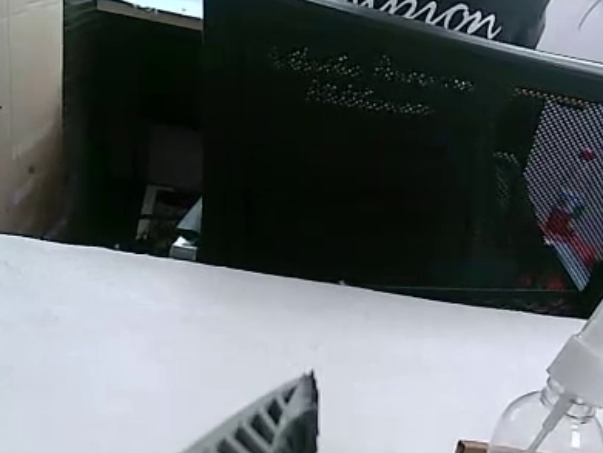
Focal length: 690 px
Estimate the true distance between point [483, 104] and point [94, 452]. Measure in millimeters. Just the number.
373
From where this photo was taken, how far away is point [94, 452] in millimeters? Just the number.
334
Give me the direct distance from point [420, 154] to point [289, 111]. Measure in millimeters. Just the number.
116
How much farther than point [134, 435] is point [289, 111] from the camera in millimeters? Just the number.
244
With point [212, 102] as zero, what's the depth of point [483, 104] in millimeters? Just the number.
-90
